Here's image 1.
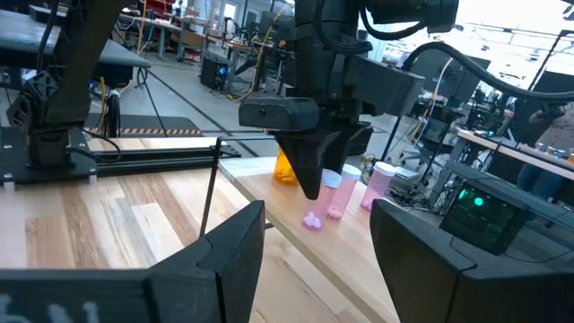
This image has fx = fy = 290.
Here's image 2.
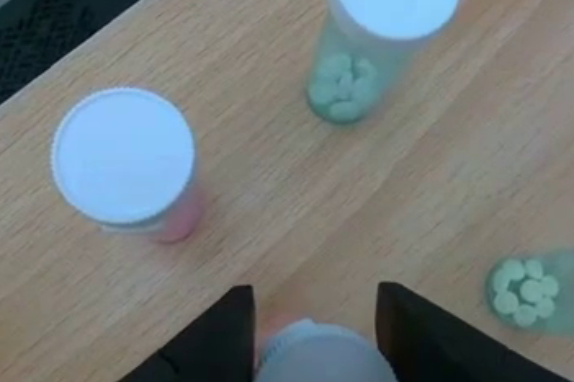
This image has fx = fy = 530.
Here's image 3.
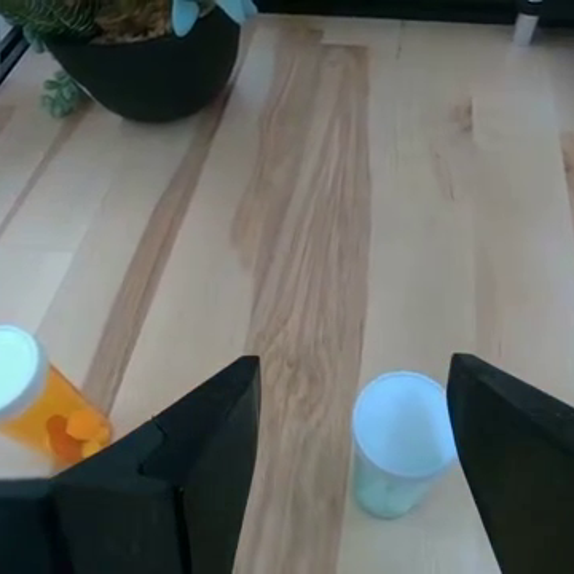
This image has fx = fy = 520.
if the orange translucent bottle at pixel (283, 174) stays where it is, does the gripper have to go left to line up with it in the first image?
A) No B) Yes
B
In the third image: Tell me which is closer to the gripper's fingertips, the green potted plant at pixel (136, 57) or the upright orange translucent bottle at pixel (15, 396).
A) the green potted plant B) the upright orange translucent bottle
B
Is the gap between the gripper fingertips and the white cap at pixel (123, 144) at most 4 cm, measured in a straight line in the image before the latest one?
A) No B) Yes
A
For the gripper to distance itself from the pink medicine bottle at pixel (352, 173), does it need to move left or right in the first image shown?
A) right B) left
B
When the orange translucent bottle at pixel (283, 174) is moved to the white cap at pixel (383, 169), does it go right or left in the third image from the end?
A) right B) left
A
